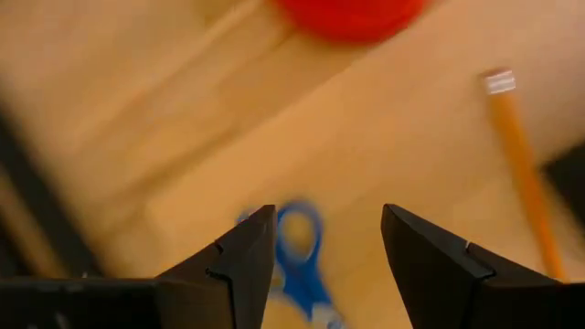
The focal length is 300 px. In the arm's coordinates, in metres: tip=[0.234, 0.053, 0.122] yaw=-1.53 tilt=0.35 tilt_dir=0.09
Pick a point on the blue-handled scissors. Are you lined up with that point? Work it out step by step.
Blue-handled scissors: at (302, 287)
Where the gripper would land: (311, 191)
Gap right in the image ≈ -0.008 m
Gap up in the image ≈ -0.081 m
Image right, in the arm's axes = (cos(yaw), sin(yaw)) = (cos(-1.53), sin(-1.53)) = (0.041, -0.999)
Image up, in the arm's axes = (-sin(yaw), cos(yaw)) = (0.999, 0.041)
Move = gap right * image right + gap up * image up = -0.008 * (0.041, -0.999) + (-0.081) * (0.999, 0.041) = (-0.081, 0.005) m
New position = tip + move = (0.234, 0.053) + (-0.081, 0.005) = (0.153, 0.058) m
Length of the move = sqrt((-0.081)^2 + 0.005^2) = 0.081 m
Lined up (within 0.02 m)? 0.081 >= 0.02, so no
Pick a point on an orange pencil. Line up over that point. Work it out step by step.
Orange pencil: at (500, 81)
Where the gripper would land: (311, 191)
Gap right in the image ≈ 0.152 m
Gap up in the image ≈ 0.087 m
Image right, in the arm's axes = (cos(yaw), sin(yaw)) = (cos(-1.53), sin(-1.53)) = (0.041, -0.999)
Image up, in the arm's axes = (-sin(yaw), cos(yaw)) = (0.999, 0.041)
Move = gap right * image right + gap up * image up = 0.152 * (0.041, -0.999) + 0.087 * (0.999, 0.041) = (0.093, -0.148) m
New position = tip + move = (0.234, 0.053) + (0.093, -0.148) = (0.327, -0.095) m
Length of the move = sqrt(0.093^2 + (-0.148)^2) = 0.175 m
Lined up before moving (within 0.02 m)? 0.175 >= 0.02, so no
